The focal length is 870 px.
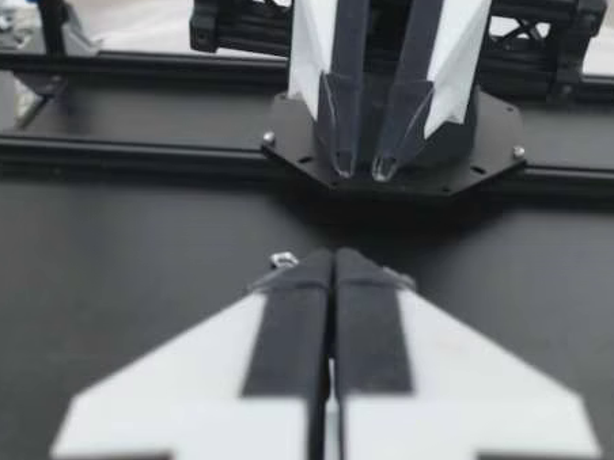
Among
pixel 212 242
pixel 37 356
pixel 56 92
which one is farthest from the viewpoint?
pixel 56 92

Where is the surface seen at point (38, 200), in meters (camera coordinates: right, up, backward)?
(-0.200, 0.022, -0.651)

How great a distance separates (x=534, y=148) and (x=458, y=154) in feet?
0.315

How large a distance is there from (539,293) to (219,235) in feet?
0.730

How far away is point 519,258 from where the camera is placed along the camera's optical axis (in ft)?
1.929

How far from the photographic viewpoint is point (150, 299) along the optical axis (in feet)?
1.807

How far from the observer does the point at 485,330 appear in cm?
52.5

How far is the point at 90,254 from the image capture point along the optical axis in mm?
593

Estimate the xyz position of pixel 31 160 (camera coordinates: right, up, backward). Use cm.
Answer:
(-21.7, 5.5, -69.3)

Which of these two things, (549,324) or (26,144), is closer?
(549,324)

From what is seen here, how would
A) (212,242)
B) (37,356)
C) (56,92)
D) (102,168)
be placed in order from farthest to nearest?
1. (56,92)
2. (102,168)
3. (212,242)
4. (37,356)

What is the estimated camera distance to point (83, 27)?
846 mm

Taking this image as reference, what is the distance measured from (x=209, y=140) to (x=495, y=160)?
0.235 meters

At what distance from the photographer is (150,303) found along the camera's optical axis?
54.7 centimetres

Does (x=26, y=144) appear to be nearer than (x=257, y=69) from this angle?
Yes

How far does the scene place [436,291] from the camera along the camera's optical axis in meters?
0.557

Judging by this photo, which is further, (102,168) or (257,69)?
(257,69)

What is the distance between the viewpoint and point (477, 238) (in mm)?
609

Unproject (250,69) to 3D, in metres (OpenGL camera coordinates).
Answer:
(-0.052, 0.149, -0.815)

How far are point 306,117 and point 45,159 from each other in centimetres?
20.9

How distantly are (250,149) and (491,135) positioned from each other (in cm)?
18.9

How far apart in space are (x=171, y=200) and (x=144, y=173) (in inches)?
1.92

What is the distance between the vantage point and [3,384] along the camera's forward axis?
48.6cm
